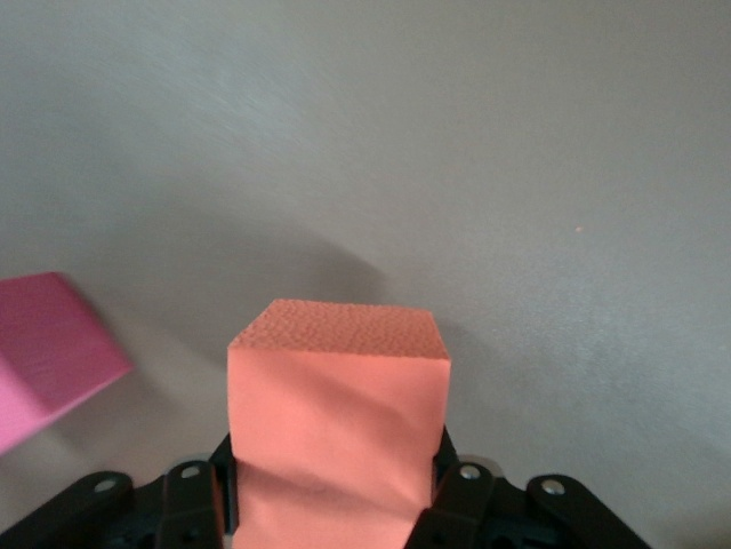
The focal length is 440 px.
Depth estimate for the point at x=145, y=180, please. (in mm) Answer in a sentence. I'd say 208 mm.
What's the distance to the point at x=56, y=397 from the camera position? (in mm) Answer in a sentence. I'd estimate 174 mm.
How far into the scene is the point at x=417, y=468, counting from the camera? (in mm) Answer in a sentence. It's roughly 120 mm from the lens.
